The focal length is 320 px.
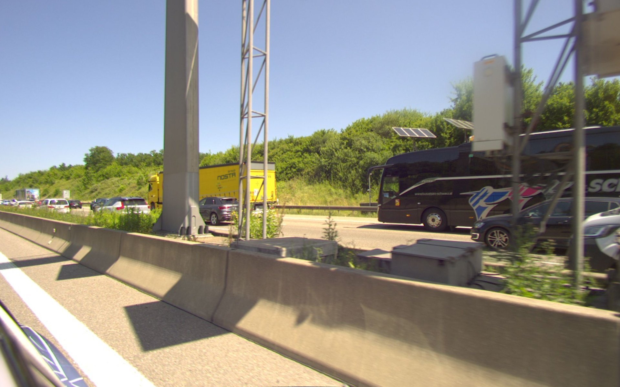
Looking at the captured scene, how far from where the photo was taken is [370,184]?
94.0ft

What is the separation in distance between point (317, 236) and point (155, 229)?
6.36 m

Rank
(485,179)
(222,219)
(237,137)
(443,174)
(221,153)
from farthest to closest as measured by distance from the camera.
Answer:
(221,153) > (222,219) > (443,174) > (485,179) > (237,137)

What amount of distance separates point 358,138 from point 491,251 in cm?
2525

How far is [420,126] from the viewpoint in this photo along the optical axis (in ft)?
95.3

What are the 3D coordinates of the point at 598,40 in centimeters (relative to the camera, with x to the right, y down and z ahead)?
(216, -109, 238)

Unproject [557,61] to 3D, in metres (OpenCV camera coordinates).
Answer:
(1.95, -0.98, 2.48)

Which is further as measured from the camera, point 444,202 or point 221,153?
point 221,153

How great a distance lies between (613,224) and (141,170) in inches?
3217

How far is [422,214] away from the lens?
544 inches

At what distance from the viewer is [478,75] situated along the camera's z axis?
9.02 feet

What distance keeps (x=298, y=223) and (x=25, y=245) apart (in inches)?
469

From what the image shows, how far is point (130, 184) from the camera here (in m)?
70.1

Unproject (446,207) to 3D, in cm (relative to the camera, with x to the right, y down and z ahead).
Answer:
(574, 59, 1310)

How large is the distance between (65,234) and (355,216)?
58.7 ft

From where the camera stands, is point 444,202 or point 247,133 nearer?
point 247,133

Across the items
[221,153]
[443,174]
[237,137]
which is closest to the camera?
[237,137]

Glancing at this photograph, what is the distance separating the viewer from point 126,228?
811 cm

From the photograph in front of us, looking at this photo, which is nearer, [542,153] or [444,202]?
[542,153]

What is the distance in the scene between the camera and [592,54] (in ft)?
8.22

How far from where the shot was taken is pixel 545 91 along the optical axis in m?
2.57

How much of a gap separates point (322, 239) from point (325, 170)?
23.2 m

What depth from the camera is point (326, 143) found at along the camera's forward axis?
3467cm
